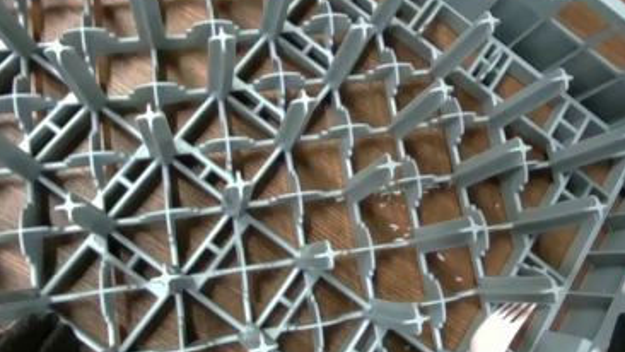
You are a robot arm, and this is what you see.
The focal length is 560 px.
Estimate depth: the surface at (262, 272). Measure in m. roughly 0.334 m
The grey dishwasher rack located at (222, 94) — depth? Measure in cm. roughly 33.6 cm
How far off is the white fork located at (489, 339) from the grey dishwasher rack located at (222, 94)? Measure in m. roughly 0.216 m
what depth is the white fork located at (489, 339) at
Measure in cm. roughly 32.9 cm
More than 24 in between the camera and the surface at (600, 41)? nope
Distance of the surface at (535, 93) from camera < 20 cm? nope
